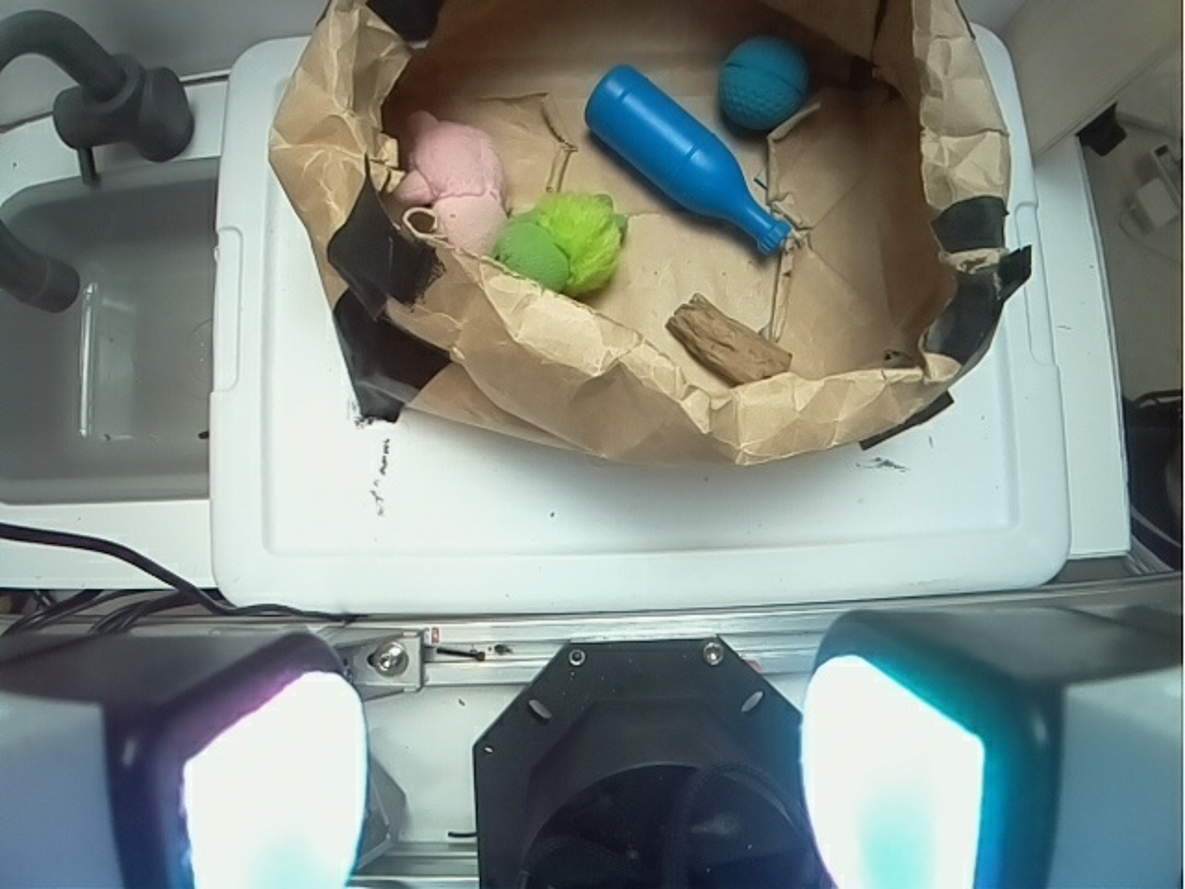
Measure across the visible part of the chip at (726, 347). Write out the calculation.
Real size ~ 2.5 cm
Opposite edges: (711, 371), (741, 324)
Size in the image = sqrt((741 - 711)**2 + (371 - 324)**2) = 56 px
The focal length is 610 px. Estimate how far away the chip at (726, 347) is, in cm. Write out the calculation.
Depth = focal length * real size / size in the image = 610 * 2.5 / 56 = 27.2 cm
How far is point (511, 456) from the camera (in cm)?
29.2
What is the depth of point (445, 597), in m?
0.287
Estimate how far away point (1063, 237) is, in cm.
30.0
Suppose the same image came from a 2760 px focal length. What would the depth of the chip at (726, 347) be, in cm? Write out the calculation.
Depth = focal length * real size / size in the image = 2760 * 2.5 / 56 = 123.2 cm
